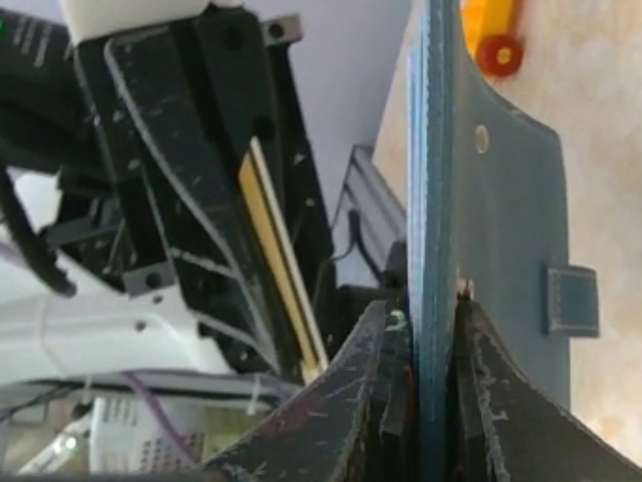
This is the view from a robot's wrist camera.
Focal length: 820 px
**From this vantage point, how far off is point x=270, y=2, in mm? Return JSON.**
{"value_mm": 768}

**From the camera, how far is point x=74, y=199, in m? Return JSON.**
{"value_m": 0.424}

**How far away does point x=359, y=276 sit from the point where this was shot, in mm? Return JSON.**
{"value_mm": 770}

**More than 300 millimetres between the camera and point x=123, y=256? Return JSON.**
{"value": true}

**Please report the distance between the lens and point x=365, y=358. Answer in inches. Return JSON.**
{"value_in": 4.3}

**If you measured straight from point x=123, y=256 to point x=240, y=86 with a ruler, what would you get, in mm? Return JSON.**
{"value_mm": 173}

